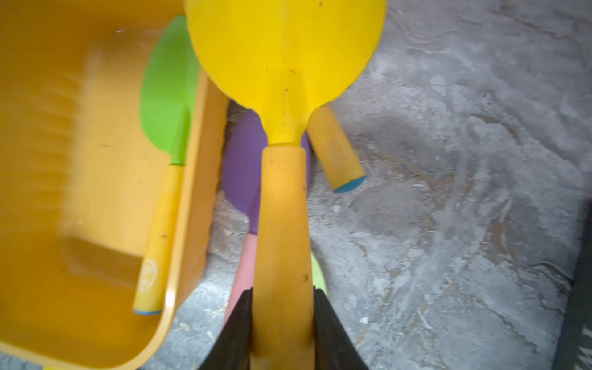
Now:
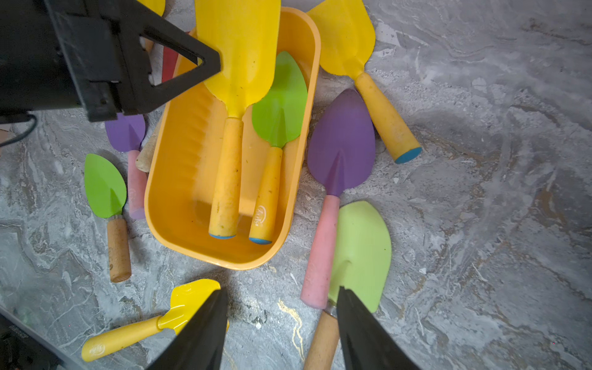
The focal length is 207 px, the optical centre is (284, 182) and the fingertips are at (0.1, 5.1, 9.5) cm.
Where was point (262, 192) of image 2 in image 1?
[152, 238]
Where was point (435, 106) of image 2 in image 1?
[385, 110]
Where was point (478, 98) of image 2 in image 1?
[435, 102]
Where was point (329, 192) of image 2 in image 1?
[251, 230]
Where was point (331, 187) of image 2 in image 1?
[254, 223]
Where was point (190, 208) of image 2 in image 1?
[59, 250]
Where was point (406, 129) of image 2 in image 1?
[348, 149]
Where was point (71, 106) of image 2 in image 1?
out of view
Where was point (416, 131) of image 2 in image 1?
[361, 143]
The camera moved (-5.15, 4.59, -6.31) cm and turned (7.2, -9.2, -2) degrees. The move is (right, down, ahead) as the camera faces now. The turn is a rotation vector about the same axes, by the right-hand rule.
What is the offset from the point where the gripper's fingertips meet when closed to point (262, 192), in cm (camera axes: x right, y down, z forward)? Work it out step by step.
Same point in image 1: (152, 238)
Lens distortion: small
Corrected for the turn = (152, 238) rotated by (-7.2, 9.2, 2) degrees = (189, 257)
Disparity in x = 189 - 262 = -73 px
Pixels from centre = 189 - 284 = -95 px
Depth = (focal length * move right - pixels from centre * move ahead) / disparity = (207 * (-5.15) - (-95) * (-6.31)) / (-73) = (-1066.05 - 599.45) / (-73) = -1665.5 / (-73) = 22.8 cm
Right of the camera = (x - centre x) * depth / focal length = (262 - 284) * 22.8 / 207 = -2.4 cm
Down from the camera = (y - centre y) * depth / focal length = (192 - 182) * 22.8 / 207 = 1.1 cm
From the fingertips = (right, down, depth) - fingertips = (-2.4, 1.1, 22.8) - (0.1, 5.1, 9.5) = (-2.5, -4.0, 13.3) cm
Is that point where the fingertips would close? no
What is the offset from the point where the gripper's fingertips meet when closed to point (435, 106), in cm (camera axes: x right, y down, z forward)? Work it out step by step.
Same point in image 1: (385, 110)
Lens distortion: small
Corrected for the turn = (385, 110) rotated by (-7.2, 9.2, 2) degrees = (428, 137)
Disparity in y = 137 - 106 = 31 px
Pixels from centre = 137 - 182 = -45 px
Depth = (focal length * move down - pixels from centre * move ahead) / disparity = (207 * 4.59 - (-45) * (-6.31)) / 31 = (950.13 - 283.95) / 31 = 666.18 / 31 = 21.5 cm
Right of the camera: about 15.8 cm
Down from the camera: about -7.4 cm
From the fingertips = (right, down, depth) - fingertips = (15.8, -7.4, 21.5) - (0.1, 5.1, 9.5) = (15.7, -12.5, 12.0) cm
Is that point where the fingertips would close? no
